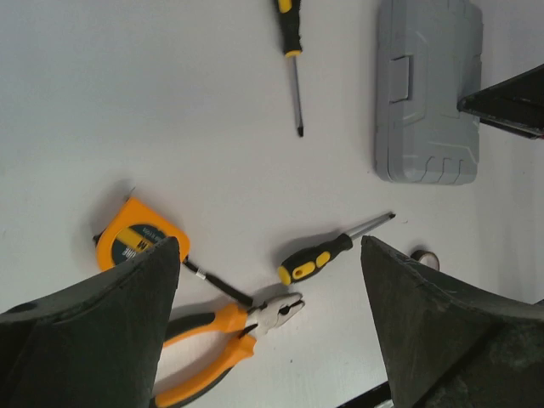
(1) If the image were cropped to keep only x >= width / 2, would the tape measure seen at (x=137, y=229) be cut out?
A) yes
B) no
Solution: A)
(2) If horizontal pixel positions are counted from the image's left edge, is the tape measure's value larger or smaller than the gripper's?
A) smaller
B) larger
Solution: A)
